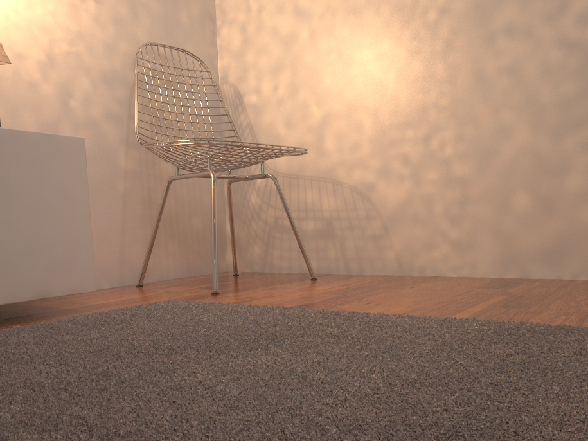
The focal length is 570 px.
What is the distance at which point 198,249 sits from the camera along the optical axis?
7.91 ft

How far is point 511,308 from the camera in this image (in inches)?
49.6

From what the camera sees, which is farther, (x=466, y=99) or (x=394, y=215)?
(x=394, y=215)

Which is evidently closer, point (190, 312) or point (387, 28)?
point (190, 312)

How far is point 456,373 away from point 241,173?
1.93 metres

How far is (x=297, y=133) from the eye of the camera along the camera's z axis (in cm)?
234

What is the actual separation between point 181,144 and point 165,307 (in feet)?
2.02

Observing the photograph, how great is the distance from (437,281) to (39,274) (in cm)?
118

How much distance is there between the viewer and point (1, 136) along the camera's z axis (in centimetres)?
128

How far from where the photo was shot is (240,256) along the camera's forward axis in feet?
8.28

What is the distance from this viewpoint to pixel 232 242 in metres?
2.30

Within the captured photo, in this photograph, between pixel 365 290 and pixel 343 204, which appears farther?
pixel 343 204

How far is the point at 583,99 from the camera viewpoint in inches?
68.9

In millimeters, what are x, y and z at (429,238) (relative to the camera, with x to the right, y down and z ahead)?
(484, 66, 2026)

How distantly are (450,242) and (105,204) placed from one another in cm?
123

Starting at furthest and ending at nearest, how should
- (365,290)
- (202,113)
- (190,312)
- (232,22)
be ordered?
(232,22)
(202,113)
(365,290)
(190,312)

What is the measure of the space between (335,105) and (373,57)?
8.7 inches

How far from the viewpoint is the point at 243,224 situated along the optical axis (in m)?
2.51

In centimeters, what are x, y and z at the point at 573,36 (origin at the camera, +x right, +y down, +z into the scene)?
(84, -55, 177)

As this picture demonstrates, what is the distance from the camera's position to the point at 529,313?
118cm

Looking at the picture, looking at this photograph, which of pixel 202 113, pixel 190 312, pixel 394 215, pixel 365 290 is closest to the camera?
pixel 190 312

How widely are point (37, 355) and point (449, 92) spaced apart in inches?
62.9

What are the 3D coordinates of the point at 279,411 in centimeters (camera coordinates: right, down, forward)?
(-1, 19, 56)
